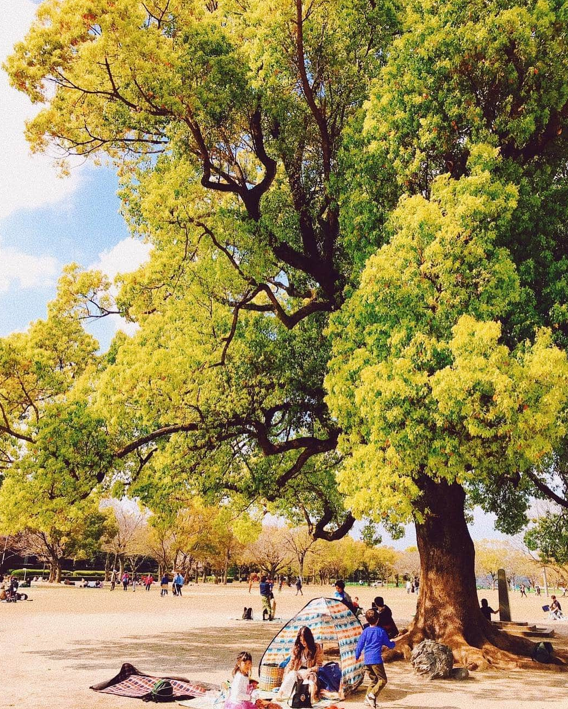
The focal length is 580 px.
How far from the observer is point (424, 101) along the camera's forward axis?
32.6 ft

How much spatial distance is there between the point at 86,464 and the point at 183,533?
41456 mm

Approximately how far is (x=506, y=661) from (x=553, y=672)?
935mm

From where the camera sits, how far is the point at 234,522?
19055mm

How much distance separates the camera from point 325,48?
11.6m

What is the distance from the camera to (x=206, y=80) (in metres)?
11.8

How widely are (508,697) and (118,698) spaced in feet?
19.0

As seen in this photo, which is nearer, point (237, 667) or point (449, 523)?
point (237, 667)

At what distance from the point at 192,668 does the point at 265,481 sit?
5679 mm

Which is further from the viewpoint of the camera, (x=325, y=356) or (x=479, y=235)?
(x=325, y=356)

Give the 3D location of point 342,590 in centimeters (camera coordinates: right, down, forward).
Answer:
(140, 561, 1371)

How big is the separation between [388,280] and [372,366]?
142 centimetres

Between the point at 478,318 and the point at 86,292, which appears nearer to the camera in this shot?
the point at 478,318

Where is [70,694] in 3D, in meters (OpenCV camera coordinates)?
(-3.04, 4.84, 8.19)

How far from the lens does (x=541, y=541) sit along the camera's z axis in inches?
727

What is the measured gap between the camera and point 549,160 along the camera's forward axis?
436 inches

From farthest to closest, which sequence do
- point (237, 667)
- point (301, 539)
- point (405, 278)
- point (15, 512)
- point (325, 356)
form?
point (301, 539)
point (325, 356)
point (15, 512)
point (405, 278)
point (237, 667)

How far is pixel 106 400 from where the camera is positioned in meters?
11.5

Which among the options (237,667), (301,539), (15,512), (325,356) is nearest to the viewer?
(237,667)

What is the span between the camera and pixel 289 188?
1366cm

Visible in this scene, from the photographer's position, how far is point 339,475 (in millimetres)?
9345

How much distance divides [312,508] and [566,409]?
449 inches

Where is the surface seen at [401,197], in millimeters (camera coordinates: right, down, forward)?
(2038, -2731, 10067)
